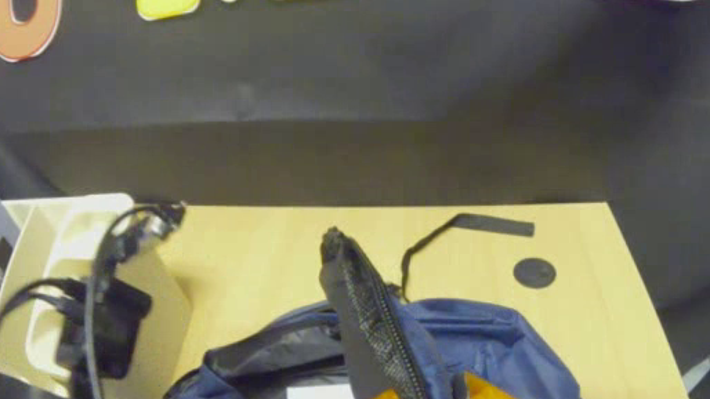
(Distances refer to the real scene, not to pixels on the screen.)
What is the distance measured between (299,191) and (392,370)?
23.56 inches

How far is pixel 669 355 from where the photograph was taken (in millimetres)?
390

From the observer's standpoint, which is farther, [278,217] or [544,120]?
[278,217]

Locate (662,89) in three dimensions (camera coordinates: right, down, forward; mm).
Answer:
(361, -159, 443)

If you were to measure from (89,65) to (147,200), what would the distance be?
0.310 meters

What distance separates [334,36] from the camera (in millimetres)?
523

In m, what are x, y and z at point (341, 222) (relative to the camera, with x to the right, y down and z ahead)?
(-0.020, 0.039, 0.691)

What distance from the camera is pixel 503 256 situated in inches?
22.77

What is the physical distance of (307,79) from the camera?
567 millimetres

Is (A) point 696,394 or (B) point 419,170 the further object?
(A) point 696,394

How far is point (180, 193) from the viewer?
776mm

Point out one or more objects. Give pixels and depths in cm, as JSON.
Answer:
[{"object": "bookshelf", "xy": [68, 261], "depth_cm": 44.2}]

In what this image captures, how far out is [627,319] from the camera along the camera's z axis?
0.449 metres

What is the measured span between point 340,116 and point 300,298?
0.271 meters

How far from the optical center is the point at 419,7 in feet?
1.546

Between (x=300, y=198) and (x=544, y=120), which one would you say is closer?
(x=544, y=120)

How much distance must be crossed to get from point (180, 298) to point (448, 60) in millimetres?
476

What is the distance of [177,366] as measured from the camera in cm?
50.7
